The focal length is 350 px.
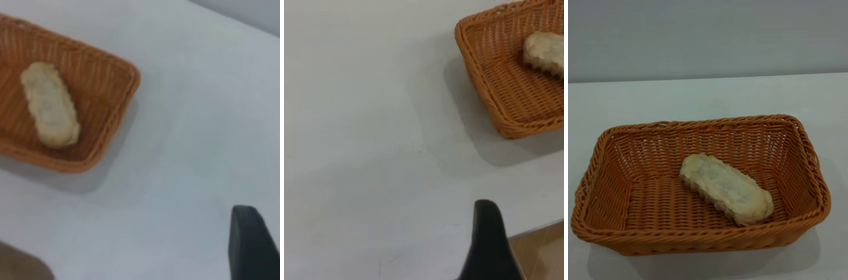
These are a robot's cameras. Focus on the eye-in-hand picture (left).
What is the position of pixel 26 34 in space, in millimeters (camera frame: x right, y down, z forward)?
(-173, -162, 555)

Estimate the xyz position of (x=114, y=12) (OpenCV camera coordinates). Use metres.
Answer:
(-0.049, -0.248, 0.698)

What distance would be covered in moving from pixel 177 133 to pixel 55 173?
20.8cm

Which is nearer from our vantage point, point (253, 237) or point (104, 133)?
point (253, 237)

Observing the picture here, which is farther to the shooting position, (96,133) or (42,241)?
(96,133)

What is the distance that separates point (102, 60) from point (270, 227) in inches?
14.18

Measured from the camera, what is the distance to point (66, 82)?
589 millimetres

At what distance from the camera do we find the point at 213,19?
71.4 centimetres

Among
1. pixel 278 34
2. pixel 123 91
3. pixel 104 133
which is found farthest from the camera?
pixel 278 34

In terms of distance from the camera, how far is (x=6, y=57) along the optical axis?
0.59 metres

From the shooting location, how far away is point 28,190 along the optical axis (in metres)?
0.53

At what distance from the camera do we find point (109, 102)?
0.58 meters

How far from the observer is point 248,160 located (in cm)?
58.0

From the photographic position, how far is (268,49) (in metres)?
0.69

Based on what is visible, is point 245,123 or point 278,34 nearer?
point 245,123

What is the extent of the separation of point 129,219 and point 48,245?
11.6 cm

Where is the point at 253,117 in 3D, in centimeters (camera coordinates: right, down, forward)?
(19.9, -4.0, 62.0)

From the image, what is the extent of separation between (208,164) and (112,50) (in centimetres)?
27.4

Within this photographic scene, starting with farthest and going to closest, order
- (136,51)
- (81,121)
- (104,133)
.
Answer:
(136,51) > (81,121) > (104,133)

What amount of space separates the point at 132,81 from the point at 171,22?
0.800 ft

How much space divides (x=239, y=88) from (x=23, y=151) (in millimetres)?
393

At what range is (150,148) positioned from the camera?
22.61 inches

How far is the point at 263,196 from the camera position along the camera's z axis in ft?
1.82
